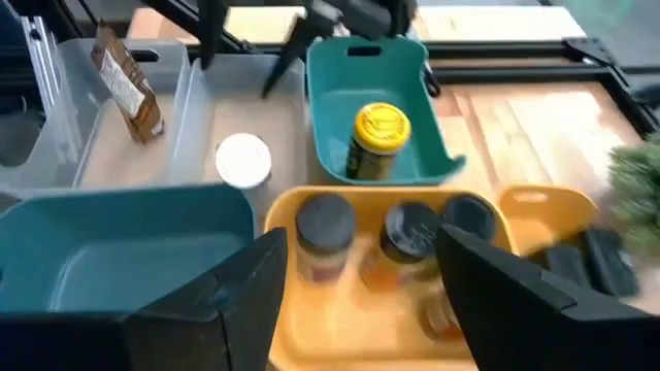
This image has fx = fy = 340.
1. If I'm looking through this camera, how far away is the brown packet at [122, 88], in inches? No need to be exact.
13 in
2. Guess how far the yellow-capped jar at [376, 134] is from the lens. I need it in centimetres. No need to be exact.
29 cm
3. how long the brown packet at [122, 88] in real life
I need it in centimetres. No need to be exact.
12 cm
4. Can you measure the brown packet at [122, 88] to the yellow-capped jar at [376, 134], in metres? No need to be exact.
0.26 m
